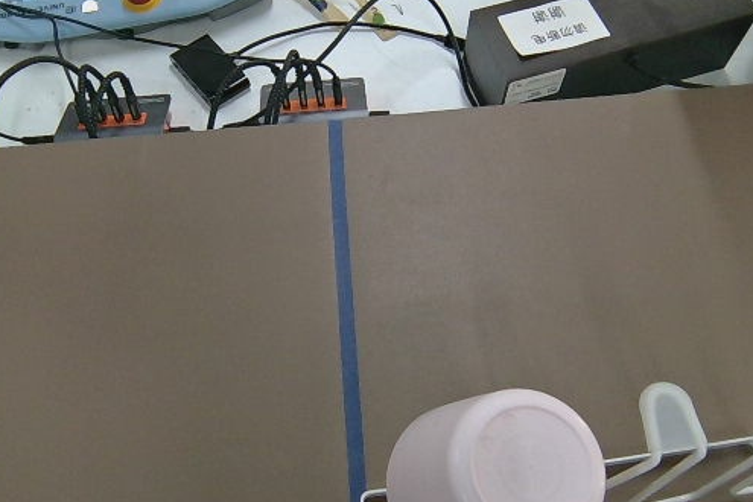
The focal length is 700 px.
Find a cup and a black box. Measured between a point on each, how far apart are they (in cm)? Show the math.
Cup: at (493, 473), depth ~ 24.4 cm
Black box: at (676, 17), depth ~ 58.1 cm
Difference in the image plane ~ 36.1 cm
Depth difference = 58.1 - 24.4 = 33.7 cm
Total distance = sqrt(difference in the image plane**2 + depth difference**2) = sqrt(36.1**2 + 33.7**2) = 49.4 cm
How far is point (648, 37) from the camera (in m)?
0.574
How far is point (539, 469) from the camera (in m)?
0.246
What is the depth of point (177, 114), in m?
0.635
